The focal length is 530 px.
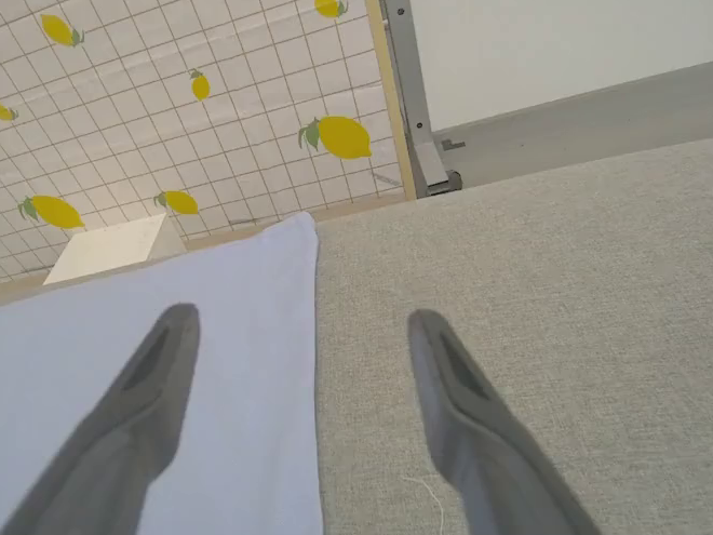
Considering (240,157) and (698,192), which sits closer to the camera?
(698,192)

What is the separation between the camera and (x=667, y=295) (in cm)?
32.4

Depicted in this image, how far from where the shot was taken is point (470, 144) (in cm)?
110.7

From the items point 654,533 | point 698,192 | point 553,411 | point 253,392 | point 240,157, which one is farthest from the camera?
point 240,157

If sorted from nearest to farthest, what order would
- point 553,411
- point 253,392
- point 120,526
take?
1. point 120,526
2. point 553,411
3. point 253,392

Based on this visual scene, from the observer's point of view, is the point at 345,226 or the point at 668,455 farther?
the point at 345,226

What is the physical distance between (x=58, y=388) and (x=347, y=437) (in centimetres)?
22.1

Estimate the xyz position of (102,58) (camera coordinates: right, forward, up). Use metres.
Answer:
(-0.400, 0.798, 0.332)

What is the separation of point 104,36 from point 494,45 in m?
0.667

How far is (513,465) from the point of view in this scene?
7.6 centimetres

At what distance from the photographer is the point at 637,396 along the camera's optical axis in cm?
28.0

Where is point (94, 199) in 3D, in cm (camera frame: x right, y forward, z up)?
(-49.6, 96.1, 13.1)

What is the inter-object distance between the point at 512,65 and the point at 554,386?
862 mm

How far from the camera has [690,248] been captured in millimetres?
349

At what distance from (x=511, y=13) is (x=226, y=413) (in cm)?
90.0

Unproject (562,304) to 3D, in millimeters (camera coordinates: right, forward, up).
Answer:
(120, 331, -22)

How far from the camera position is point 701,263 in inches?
13.31

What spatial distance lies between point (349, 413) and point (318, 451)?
0.091 feet

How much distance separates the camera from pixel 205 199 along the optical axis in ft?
3.194

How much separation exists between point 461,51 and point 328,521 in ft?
3.032

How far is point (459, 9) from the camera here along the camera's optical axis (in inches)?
37.28

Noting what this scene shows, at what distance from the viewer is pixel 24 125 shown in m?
0.861

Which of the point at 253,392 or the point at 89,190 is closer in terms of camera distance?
the point at 253,392
